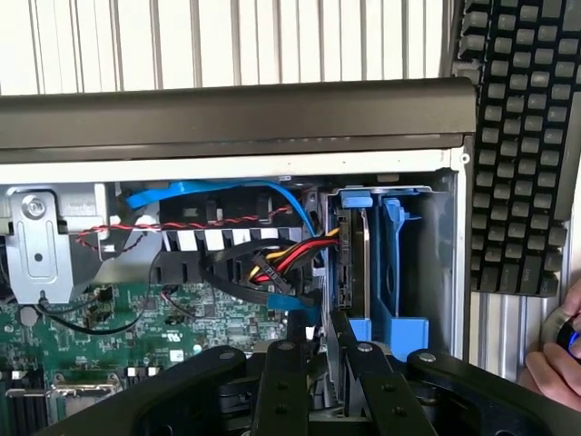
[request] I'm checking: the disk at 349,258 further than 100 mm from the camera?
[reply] Yep.
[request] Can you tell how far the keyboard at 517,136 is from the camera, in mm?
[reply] 318 mm.
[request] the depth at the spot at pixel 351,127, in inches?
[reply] 7.1 in.
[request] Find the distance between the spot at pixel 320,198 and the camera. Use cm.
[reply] 23.9 cm.
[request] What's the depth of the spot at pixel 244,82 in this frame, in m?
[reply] 0.355 m.
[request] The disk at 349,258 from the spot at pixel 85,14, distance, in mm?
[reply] 359 mm.
